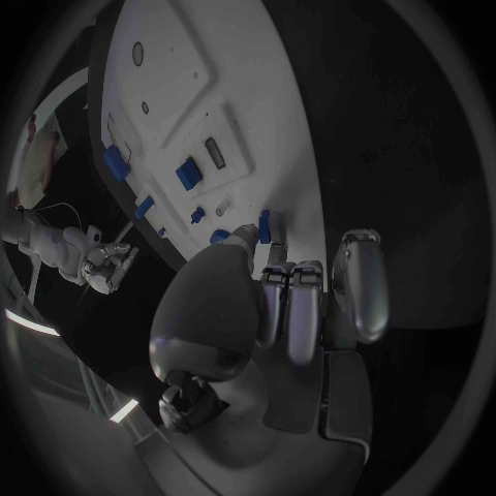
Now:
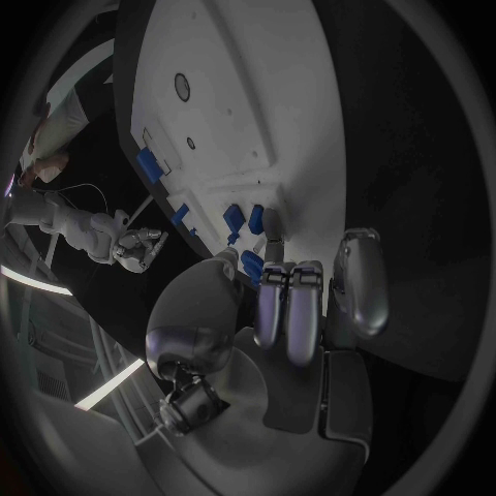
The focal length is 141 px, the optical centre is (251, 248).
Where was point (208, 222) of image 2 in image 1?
[173, 212]
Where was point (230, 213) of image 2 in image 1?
[183, 165]
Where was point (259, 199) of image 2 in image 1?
[209, 131]
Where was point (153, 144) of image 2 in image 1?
[115, 128]
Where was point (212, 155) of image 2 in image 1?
[162, 108]
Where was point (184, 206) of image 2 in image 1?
[148, 198]
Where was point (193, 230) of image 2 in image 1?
[162, 231]
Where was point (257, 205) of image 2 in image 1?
[208, 140]
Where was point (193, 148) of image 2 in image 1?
[147, 111]
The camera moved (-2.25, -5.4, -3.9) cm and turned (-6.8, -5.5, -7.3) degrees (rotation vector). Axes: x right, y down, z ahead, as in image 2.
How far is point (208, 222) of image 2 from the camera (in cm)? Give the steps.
In image 1: (173, 212)
Lens distortion: too large to triangulate
Depth by eye ≈ 27.0 cm
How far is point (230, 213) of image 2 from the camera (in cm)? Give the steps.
In image 1: (183, 165)
Lens distortion: too large to triangulate
Depth by eye ≈ 15.4 cm
